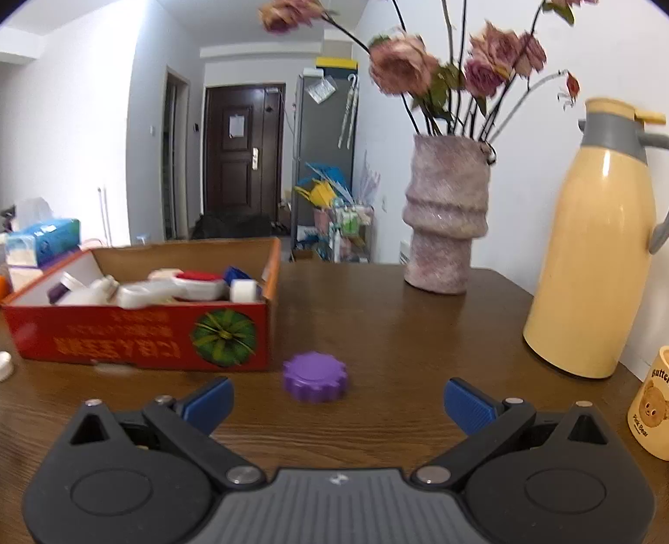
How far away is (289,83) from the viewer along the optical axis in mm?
4078

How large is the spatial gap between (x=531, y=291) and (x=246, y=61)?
4.81m

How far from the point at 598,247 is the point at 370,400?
275 mm

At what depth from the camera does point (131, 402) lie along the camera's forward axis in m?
0.22

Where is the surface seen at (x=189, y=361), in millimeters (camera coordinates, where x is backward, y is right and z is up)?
(-268, -134, -80)

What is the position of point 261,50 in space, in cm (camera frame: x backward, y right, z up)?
(-366.8, -101.7, 311.6)

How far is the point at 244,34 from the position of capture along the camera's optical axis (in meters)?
3.26

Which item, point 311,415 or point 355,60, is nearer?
point 311,415

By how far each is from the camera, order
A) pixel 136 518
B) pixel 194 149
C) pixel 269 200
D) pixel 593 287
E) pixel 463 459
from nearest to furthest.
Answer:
pixel 136 518 < pixel 463 459 < pixel 593 287 < pixel 194 149 < pixel 269 200

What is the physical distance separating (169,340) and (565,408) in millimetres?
377

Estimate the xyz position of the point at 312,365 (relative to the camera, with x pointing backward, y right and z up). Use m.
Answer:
(-0.271, -0.019, -0.080)

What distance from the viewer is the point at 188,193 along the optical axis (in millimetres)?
3973

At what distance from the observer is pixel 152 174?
2838 millimetres

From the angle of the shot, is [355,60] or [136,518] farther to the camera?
[355,60]

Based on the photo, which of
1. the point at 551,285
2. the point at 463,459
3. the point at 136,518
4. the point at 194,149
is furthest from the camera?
the point at 194,149

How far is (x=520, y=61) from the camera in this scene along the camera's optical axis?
31.5cm

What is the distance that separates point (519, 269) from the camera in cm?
66.8

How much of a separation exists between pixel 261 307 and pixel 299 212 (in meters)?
2.86

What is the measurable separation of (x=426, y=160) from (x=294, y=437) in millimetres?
400

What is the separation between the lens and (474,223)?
1.454 ft

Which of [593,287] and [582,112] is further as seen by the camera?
[582,112]

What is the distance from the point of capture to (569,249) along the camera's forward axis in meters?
0.28

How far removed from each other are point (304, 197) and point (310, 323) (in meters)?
2.57
